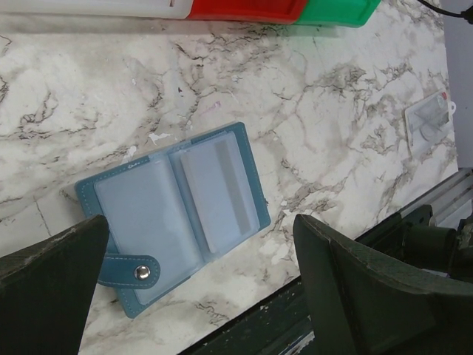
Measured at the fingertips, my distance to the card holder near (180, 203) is 10cm.
